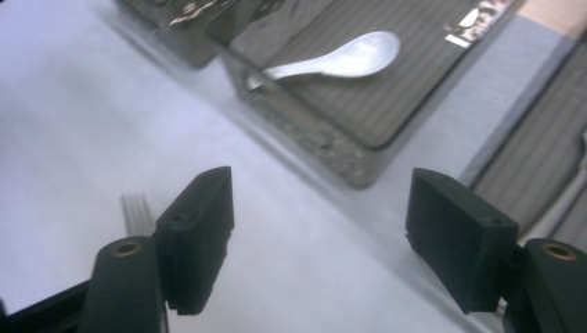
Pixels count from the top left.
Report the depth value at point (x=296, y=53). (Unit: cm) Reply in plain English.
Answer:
From where the picture was taken, point (x=296, y=53) is about 29.1 centimetres away.
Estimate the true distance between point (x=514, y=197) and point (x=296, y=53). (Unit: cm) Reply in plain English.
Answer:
Point (x=296, y=53) lies at a distance from point (x=514, y=197) of about 22.0 centimetres.
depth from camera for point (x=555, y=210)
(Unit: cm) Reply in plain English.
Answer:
Point (x=555, y=210) sits 21.7 centimetres from the camera.
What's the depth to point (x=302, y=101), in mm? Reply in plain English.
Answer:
Point (x=302, y=101) appears at a camera distance of 182 millimetres.
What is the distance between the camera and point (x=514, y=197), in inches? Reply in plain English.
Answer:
From the viewpoint of this photo, point (x=514, y=197) is 8.8 inches away.
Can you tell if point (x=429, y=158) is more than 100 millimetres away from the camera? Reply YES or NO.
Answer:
YES
